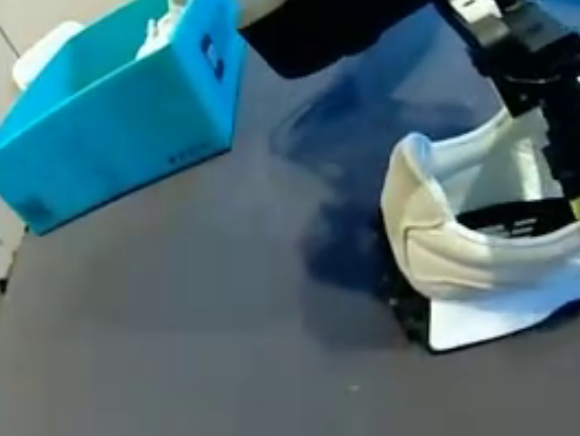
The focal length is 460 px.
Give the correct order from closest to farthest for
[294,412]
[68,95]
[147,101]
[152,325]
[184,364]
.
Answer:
[294,412] < [184,364] < [152,325] < [147,101] < [68,95]

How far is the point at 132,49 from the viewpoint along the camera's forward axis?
0.742 metres

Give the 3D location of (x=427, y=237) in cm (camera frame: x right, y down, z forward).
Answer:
(6.5, 0.9, 21.2)

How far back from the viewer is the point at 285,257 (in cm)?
36.1

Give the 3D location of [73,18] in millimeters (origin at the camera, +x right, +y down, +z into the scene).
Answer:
(-1256, -1148, 2257)

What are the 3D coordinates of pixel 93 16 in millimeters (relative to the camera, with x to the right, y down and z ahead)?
(-1167, -1179, 2336)

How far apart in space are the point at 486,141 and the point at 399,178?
0.075m

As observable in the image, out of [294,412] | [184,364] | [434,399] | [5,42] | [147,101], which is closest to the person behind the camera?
[434,399]

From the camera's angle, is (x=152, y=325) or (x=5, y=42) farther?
(x=5, y=42)

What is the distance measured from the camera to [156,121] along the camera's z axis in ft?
1.521

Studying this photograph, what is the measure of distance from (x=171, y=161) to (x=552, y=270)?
1.329ft

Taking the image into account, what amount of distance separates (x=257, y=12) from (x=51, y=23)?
2.634 meters

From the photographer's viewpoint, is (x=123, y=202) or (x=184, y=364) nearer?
(x=184, y=364)

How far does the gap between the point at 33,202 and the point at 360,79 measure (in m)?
0.417

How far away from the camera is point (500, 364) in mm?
240

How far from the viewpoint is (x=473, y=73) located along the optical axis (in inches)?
17.38

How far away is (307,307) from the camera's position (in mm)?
322

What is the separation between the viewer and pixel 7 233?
204.1cm

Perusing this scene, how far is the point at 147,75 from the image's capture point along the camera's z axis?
16.73 inches

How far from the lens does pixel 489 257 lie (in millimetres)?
203

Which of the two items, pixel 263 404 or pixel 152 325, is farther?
pixel 152 325

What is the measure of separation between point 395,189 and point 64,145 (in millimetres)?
399

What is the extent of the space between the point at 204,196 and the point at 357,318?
22.5cm
